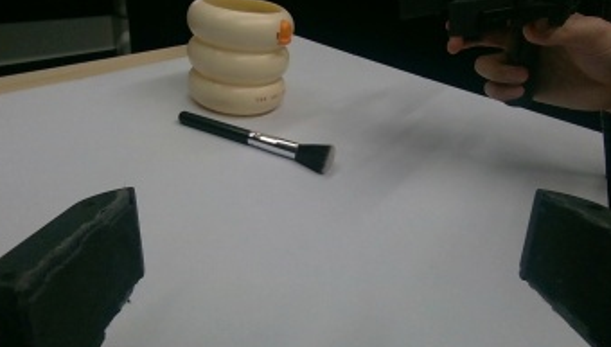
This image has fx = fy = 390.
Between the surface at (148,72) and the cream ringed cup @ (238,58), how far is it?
15.1 cm
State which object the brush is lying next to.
The brush is lying next to the cream ringed container.
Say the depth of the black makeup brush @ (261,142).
34.5 cm
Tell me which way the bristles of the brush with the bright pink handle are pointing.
The handle is black; the bristles point right.
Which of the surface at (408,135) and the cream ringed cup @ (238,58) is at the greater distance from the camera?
the surface at (408,135)
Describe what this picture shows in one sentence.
A makeup brush lies near a cream ringed container on a white surface, with dark gripper jaws in the foreground and a person's hand holding a dark object at the upper right.
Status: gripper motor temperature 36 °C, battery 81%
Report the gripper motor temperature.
36 °C
